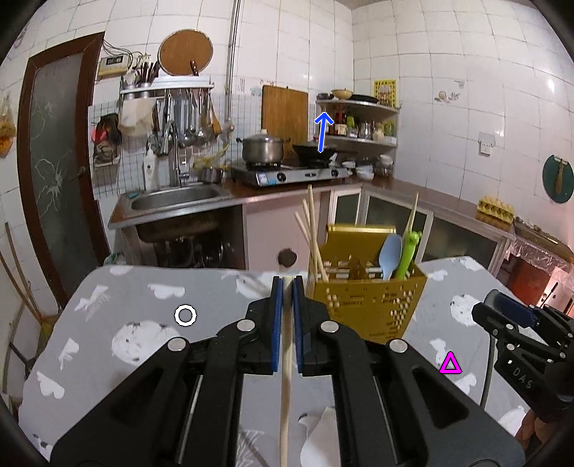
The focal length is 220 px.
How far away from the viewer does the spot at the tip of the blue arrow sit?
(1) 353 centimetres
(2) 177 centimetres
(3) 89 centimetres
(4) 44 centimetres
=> 2
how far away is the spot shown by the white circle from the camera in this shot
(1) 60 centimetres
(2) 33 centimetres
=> 2
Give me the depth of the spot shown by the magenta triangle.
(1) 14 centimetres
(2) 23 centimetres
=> 2
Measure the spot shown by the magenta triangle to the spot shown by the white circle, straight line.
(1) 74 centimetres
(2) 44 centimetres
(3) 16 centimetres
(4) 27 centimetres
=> 2
